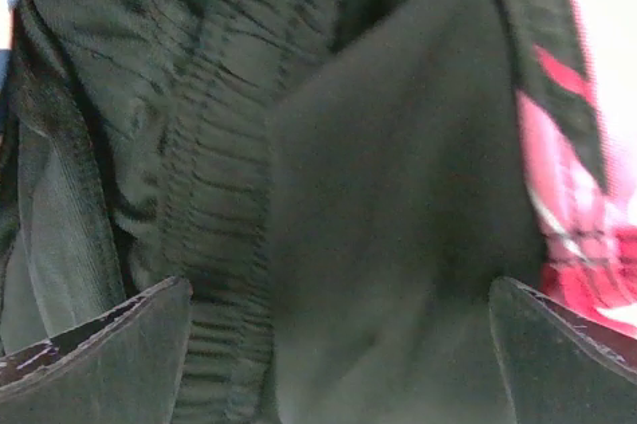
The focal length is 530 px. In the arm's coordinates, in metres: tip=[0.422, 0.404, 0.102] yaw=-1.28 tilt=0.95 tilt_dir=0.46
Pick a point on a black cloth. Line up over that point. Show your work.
Black cloth: at (287, 136)
Going straight down, the gripper lands at: (338, 294)
Error right in the picture ≈ -0.006 m
Error up in the picture ≈ 0.040 m
Picture right, in the arm's axes = (cos(yaw), sin(yaw)) = (cos(-1.28), sin(-1.28)) = (0.287, -0.958)
Picture up, in the arm's axes = (-sin(yaw), cos(yaw)) = (0.958, 0.287)
Move = error right · picture right + error up · picture up = -0.006 · (0.287, -0.958) + 0.040 · (0.958, 0.287) = (0.037, 0.017) m
Target = tip + move = (0.422, 0.404) + (0.037, 0.017) = (0.459, 0.421) m
Length of the move = √(0.037² + 0.017²) = 0.041 m
Lined up already (within 0.02 m)? 0.041 ≥ 0.02, so no
